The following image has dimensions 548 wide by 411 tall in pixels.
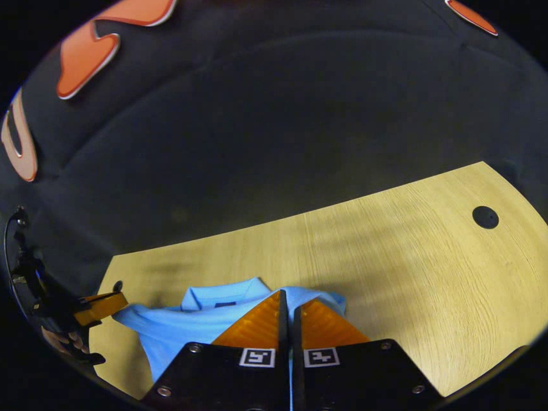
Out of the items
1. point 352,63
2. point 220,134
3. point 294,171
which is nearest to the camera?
point 352,63

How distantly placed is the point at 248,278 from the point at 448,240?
0.303 meters

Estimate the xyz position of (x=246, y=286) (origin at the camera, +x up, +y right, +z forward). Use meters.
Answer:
(-0.131, -0.040, 0.271)

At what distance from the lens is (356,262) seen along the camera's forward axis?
248mm

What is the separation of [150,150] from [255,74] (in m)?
0.158

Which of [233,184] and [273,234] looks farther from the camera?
[273,234]

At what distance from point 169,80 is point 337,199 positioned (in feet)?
1.004

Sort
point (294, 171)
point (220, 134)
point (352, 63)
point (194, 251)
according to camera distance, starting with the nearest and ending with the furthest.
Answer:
point (352, 63) < point (220, 134) < point (294, 171) < point (194, 251)

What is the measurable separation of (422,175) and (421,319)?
0.270 m

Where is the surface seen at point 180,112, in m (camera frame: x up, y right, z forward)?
(0.109, -0.099, 0.179)

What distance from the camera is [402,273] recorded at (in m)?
0.206

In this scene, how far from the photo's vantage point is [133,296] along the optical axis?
1.108 ft

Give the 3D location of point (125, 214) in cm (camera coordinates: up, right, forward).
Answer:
(-1.9, -28.2, 31.5)

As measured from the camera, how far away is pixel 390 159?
0.259 metres

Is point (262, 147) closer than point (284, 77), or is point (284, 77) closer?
point (284, 77)

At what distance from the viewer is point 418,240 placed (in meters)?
0.229

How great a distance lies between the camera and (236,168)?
25.5 cm

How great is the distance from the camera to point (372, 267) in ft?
0.761

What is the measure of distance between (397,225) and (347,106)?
202 millimetres

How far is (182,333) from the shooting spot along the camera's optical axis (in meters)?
0.220

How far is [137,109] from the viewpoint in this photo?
0.533ft

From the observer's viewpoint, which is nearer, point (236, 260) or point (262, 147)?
point (262, 147)

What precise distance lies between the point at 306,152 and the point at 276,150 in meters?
0.038
